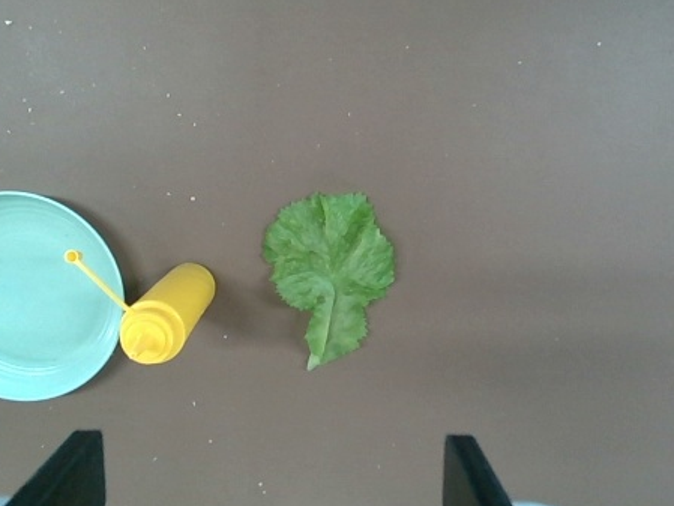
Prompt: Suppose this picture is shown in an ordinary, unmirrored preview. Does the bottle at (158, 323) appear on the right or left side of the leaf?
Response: left

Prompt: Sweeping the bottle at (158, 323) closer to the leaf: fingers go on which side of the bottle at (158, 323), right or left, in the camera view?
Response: left

